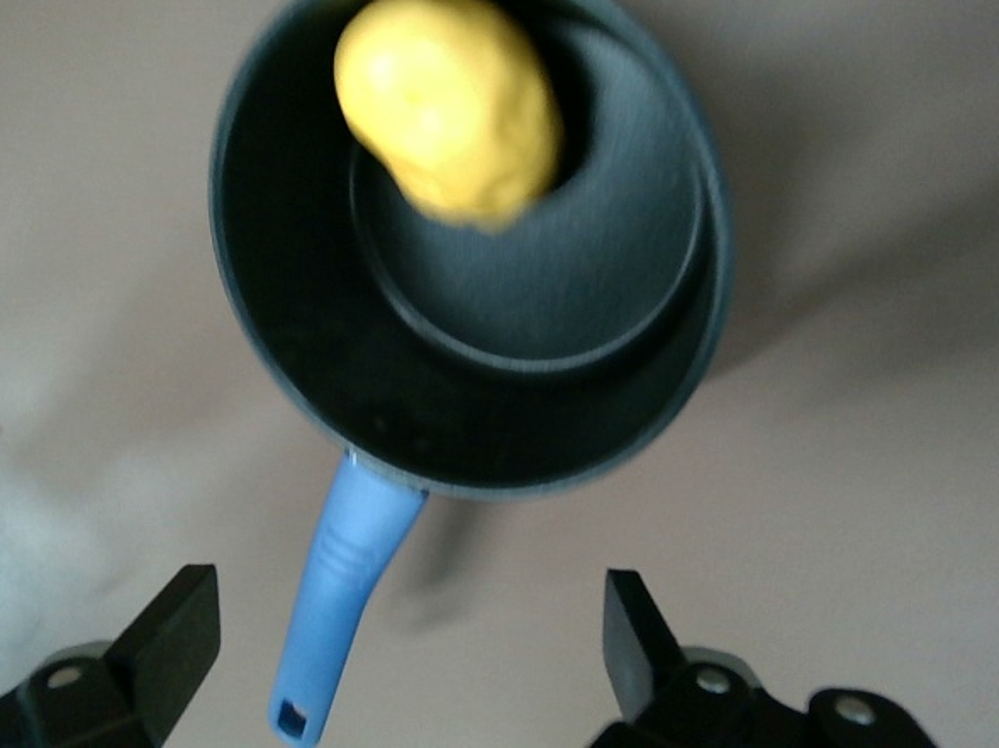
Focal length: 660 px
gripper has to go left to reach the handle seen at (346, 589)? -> Yes
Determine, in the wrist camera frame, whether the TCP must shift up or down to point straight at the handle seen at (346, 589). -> Down
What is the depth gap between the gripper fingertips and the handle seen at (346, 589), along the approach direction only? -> 4.6 inches
